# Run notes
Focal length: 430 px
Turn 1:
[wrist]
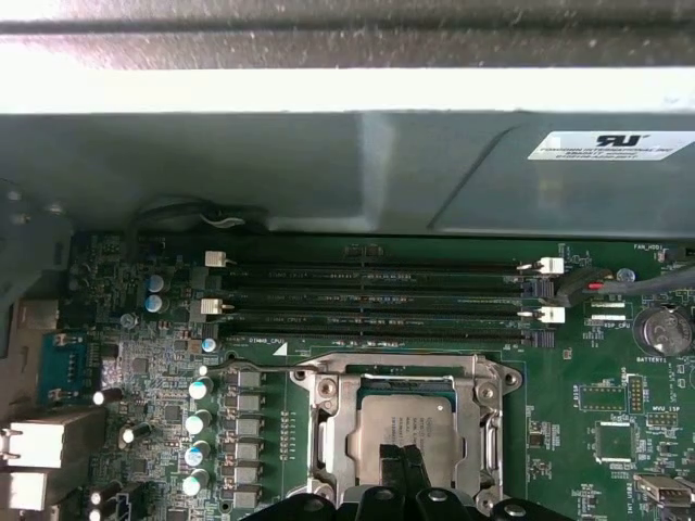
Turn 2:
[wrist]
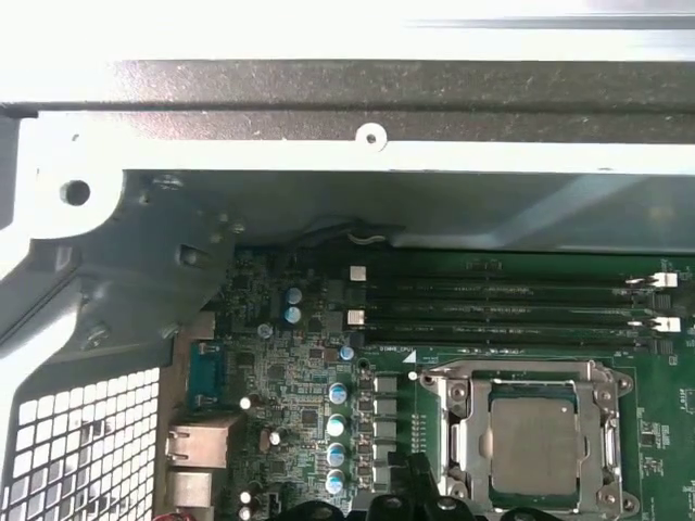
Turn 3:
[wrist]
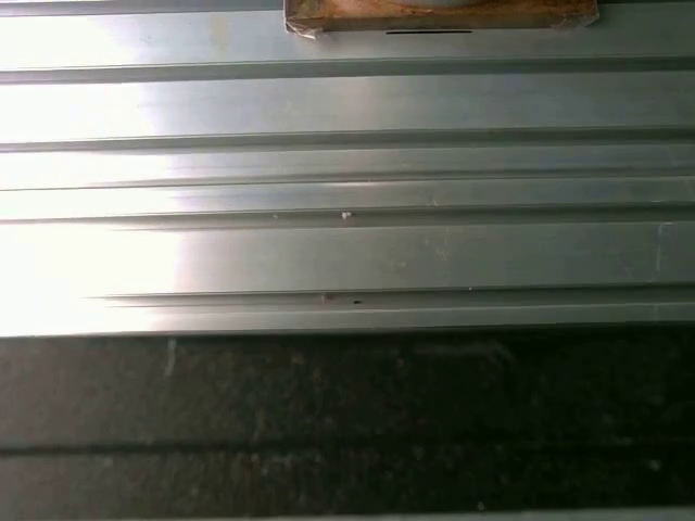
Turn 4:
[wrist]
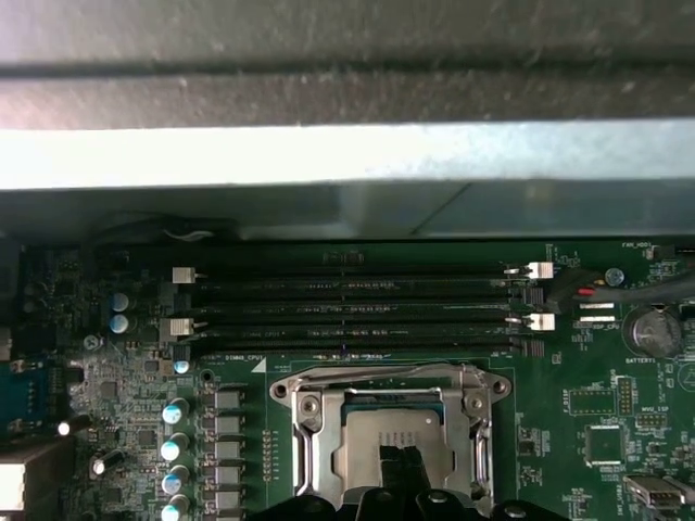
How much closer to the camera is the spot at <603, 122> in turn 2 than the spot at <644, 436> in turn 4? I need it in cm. 11.4 cm
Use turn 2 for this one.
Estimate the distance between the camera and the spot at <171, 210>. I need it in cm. approximately 12.0 cm
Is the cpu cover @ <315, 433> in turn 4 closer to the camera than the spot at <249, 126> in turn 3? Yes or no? yes
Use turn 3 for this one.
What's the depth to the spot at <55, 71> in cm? approximately 22.5 cm
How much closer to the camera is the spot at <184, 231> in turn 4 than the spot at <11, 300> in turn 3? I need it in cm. 5.0 cm
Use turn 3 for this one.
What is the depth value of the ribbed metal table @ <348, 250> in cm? approximately 21.5 cm
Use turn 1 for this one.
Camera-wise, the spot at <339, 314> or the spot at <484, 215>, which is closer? the spot at <484, 215>
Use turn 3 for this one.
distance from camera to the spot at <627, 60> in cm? approximately 22.5 cm
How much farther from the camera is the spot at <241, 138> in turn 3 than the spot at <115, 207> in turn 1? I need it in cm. 5.2 cm
